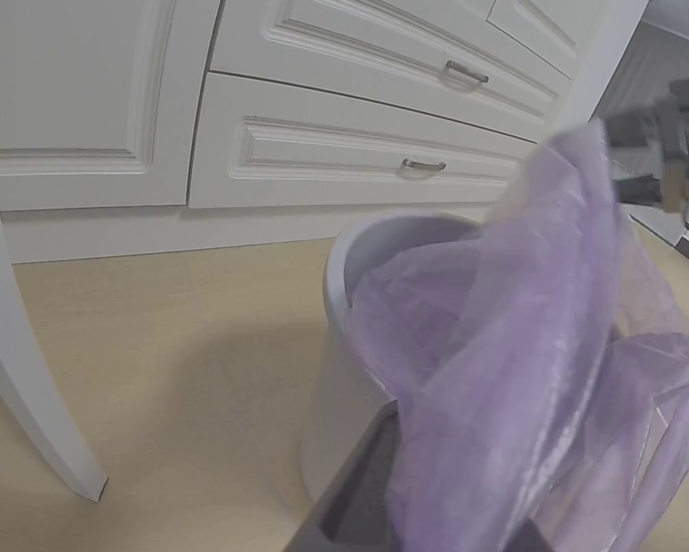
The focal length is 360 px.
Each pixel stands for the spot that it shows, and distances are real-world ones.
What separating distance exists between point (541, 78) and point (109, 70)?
76.0cm

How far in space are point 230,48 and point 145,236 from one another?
0.883 feet

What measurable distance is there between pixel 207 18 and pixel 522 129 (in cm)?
67.6

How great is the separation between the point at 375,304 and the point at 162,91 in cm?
35.3

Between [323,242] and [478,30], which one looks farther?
[323,242]

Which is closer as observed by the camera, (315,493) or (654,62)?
(315,493)

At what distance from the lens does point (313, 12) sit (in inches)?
13.93

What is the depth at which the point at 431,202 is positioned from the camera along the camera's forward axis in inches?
28.81

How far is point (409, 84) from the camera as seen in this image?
0.488 meters

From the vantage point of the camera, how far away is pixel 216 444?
0.335 meters

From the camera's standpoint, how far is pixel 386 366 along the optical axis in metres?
0.143

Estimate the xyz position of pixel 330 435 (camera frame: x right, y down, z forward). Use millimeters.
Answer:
(-11, 97, 214)

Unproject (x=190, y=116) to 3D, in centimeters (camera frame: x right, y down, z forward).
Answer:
(-18.6, -17.7, 38.3)

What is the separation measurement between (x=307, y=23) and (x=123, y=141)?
25.2 centimetres

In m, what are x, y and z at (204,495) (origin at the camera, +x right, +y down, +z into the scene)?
(-0.129, 0.195, 0.294)

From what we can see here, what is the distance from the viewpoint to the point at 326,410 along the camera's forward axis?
213mm

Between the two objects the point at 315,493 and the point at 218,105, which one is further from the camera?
the point at 218,105

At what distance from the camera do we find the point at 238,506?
11.61 inches

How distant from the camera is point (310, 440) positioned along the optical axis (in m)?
0.271

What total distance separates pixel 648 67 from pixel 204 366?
7489mm

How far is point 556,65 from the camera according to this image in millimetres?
606

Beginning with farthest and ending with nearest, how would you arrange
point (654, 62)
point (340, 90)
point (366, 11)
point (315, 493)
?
1. point (654, 62)
2. point (340, 90)
3. point (366, 11)
4. point (315, 493)

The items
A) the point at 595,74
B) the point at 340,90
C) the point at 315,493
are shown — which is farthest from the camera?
the point at 595,74
